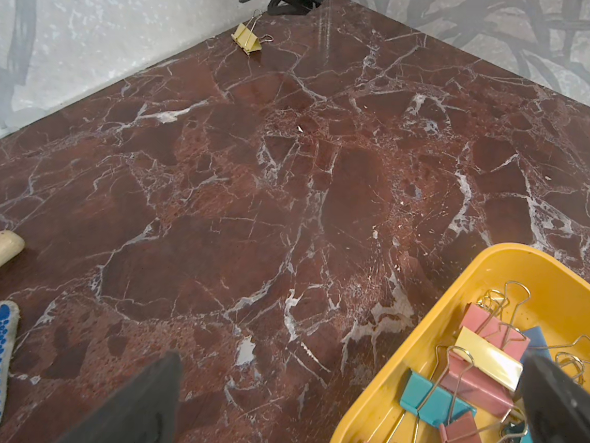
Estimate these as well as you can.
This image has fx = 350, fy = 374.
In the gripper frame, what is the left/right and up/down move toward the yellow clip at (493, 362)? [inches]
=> right 4.4 inches / down 6.0 inches
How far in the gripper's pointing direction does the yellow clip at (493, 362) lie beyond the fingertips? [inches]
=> about 4.6 inches
